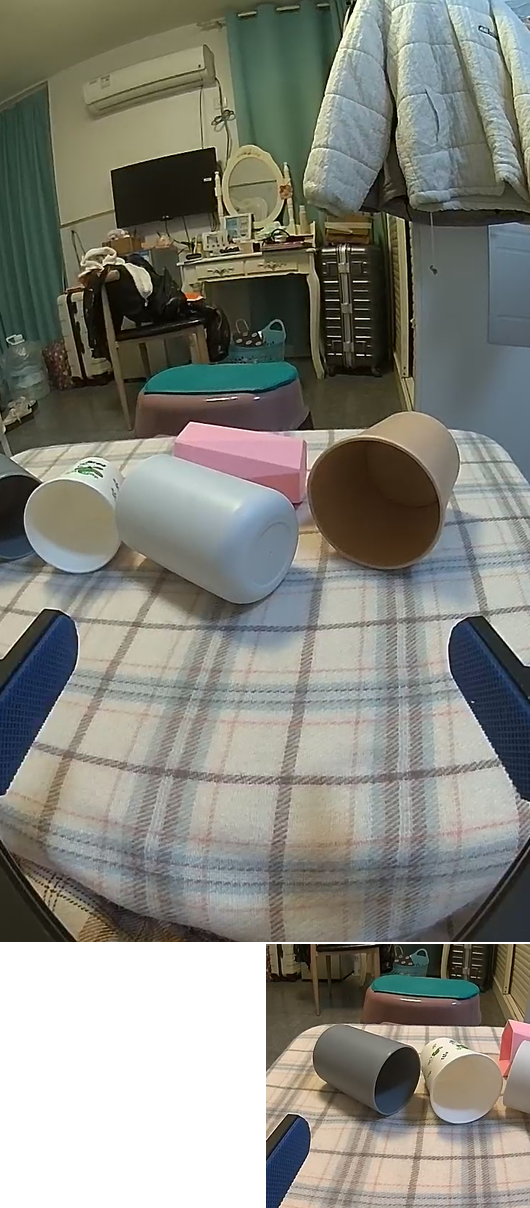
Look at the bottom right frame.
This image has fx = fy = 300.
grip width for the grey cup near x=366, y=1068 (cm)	6.7
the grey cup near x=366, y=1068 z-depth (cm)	26.7
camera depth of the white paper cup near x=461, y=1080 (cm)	27.2
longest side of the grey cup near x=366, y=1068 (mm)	117
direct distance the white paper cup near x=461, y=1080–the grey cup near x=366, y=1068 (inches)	3.4
